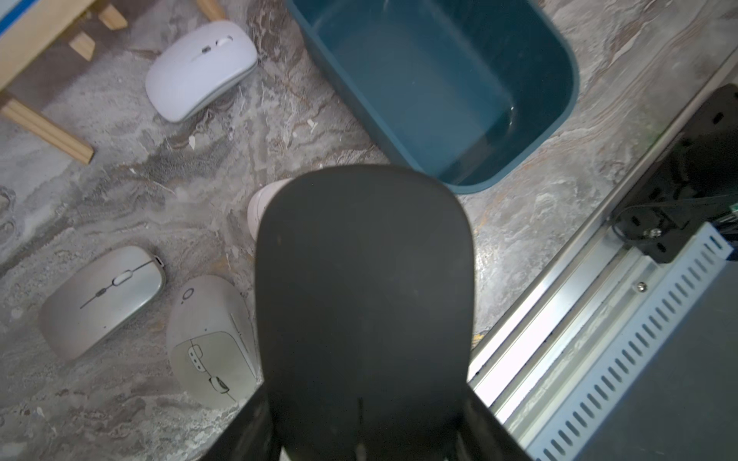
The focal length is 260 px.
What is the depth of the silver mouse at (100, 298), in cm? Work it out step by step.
Real span ≈ 5.7 cm
Endpoints: (78, 270), (121, 323)
Span in the image = √((121 - 78)² + (323 - 270)²) = 68 px
Depth = focal length × real span / span in the image = 260 × 5.7 / 68 = 21.8 cm
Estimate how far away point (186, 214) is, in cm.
24.8
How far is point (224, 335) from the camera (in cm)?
20.9
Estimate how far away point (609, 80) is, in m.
0.28
